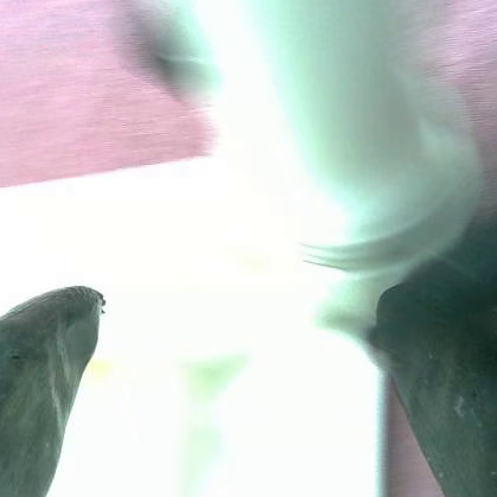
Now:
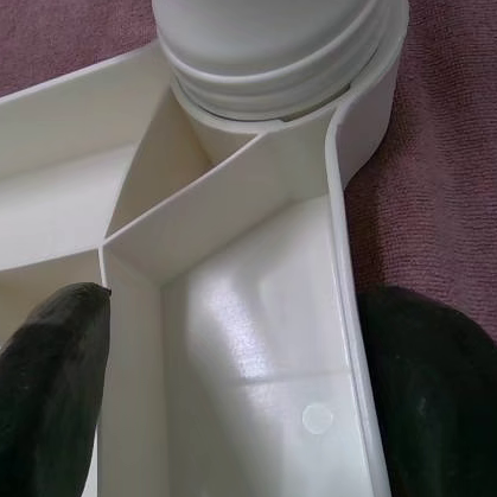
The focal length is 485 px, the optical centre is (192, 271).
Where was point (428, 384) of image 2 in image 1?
on the gripper
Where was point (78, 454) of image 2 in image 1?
on the gripper
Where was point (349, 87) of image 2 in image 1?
moved
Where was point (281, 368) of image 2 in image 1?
out of view
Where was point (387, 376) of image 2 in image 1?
on the gripper
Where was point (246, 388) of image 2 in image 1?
out of view
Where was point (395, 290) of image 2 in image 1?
on the gripper
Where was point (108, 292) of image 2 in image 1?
on the gripper
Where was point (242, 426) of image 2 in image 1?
out of view
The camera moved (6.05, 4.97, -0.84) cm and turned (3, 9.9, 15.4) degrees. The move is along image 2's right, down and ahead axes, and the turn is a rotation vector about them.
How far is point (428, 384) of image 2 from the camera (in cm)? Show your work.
Match in image 1: it moves with the camera, so can't triangulate
Estimated depth ≈ 6.7 cm
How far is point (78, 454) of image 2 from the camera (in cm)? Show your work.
Match in image 1: it moves with the camera, so can't triangulate
Estimated depth ≈ 7.7 cm
